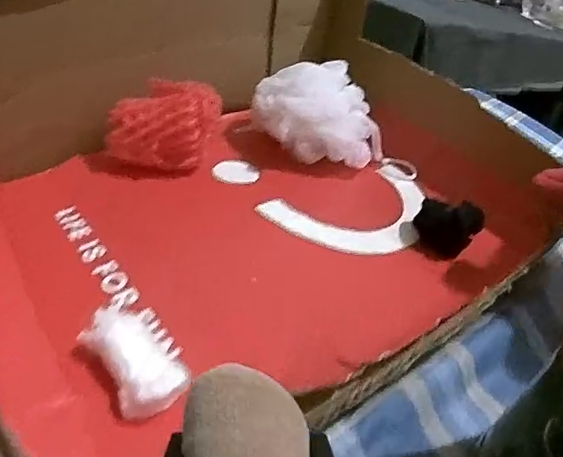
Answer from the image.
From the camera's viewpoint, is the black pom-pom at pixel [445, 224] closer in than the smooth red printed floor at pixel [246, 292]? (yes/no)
No.
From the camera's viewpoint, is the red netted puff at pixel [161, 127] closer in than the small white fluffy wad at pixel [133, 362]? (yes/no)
No.
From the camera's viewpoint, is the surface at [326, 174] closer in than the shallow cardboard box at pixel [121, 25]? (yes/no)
No.
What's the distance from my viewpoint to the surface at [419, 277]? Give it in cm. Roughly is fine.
The surface at [419, 277] sits about 28 cm away.
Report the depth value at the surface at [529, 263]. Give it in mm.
I'd estimate 253 mm.
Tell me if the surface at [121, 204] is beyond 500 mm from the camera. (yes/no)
No.
